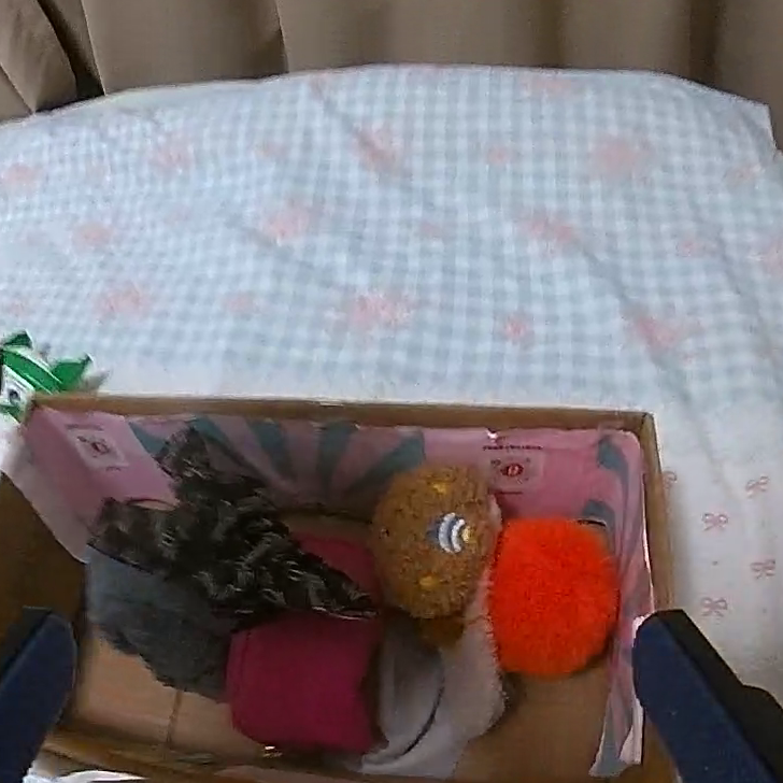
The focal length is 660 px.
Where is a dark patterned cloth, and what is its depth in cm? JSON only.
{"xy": [225, 539], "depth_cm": 27.0}
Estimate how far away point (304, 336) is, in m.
0.445
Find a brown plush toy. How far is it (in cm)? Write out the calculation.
Location: (433, 525)
Endpoints: (403, 610), (459, 467)
Apparent span = √((459 − 403)² + (610 − 467)²) = 154 px
Actual span ≈ 6.8 cm
Depth = focal length × actual span ÷ apparent span = 660 × 6.8 ÷ 154 = 29.1 cm
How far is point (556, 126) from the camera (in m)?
0.486
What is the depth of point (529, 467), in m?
0.292
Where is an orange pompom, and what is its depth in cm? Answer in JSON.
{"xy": [553, 597], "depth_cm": 27.0}
